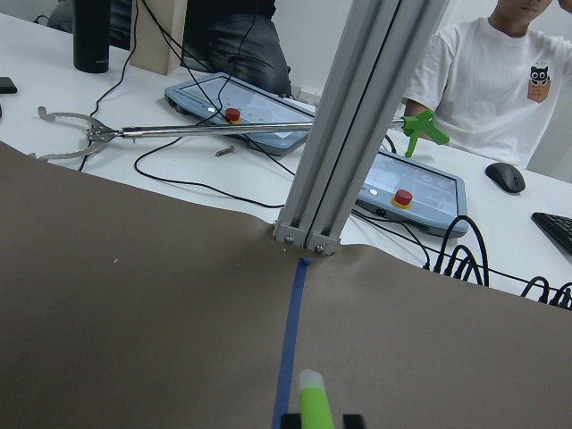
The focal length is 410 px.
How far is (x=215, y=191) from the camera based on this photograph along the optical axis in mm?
657

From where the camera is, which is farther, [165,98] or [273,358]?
[165,98]

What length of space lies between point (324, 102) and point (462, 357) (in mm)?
259

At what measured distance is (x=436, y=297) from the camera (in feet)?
1.41

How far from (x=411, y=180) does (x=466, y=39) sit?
0.66 metres

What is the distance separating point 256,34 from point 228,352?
3.420ft

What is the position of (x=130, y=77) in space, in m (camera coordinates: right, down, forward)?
(-0.348, -0.303, 0.919)

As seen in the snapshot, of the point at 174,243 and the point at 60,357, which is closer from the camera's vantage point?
the point at 60,357

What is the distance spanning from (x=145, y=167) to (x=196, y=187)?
3.48 inches

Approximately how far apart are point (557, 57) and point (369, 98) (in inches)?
46.38

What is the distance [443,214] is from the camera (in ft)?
2.37

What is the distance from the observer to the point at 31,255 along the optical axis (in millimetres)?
336

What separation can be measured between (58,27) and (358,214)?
936mm

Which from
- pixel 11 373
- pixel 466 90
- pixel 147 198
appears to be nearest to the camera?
pixel 11 373

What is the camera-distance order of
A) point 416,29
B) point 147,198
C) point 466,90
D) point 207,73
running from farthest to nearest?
point 466,90 → point 207,73 → point 147,198 → point 416,29

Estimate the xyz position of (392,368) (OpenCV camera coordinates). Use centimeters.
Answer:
(8.8, 12.9, 34.2)

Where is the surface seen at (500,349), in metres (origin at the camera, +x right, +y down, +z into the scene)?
(0.205, 0.130, 0.393)

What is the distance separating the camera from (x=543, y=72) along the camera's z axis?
121.2 centimetres

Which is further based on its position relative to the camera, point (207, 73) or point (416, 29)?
point (207, 73)

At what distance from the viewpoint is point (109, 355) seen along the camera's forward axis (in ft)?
0.94

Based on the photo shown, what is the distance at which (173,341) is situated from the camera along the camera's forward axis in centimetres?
30.9

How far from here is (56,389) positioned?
0.852 feet

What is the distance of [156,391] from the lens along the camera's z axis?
0.904 feet
